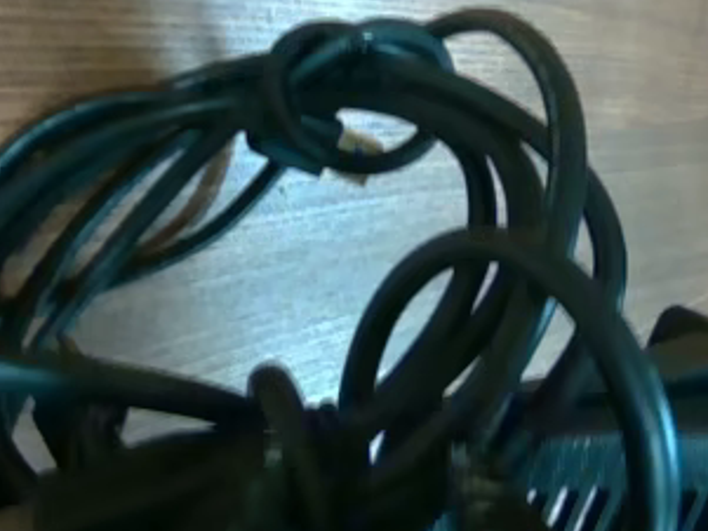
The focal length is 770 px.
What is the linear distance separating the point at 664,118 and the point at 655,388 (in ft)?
1.081

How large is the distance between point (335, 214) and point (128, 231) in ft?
0.259

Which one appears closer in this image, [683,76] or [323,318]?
[323,318]

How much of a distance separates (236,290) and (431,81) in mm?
99

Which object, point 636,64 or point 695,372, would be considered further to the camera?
point 636,64

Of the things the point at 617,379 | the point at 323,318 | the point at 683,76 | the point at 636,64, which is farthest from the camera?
the point at 683,76

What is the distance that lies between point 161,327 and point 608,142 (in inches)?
9.32

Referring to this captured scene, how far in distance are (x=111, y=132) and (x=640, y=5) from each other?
10.77 inches

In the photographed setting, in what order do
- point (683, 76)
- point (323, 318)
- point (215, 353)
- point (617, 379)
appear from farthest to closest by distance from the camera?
point (683, 76), point (323, 318), point (215, 353), point (617, 379)

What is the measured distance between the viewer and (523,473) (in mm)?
113

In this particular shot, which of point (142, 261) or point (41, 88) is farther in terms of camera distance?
point (142, 261)

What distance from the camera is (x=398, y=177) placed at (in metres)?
0.256

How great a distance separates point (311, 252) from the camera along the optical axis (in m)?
0.237

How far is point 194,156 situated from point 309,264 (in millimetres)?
71

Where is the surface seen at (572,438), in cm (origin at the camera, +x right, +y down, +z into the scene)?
(3.2, 2.5, 11.3)

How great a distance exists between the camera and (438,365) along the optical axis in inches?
4.58

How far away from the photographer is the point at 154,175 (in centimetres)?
18.8

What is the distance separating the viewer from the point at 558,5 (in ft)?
0.977

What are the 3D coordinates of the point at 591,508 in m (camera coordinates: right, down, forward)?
(0.036, 0.036, 0.115)

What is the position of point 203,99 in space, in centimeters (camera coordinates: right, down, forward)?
(-3.5, -3.8, 17.5)

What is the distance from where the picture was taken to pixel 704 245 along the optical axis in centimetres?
47.2

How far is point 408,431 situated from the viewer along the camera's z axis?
4.51 inches

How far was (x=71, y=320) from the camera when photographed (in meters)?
0.176
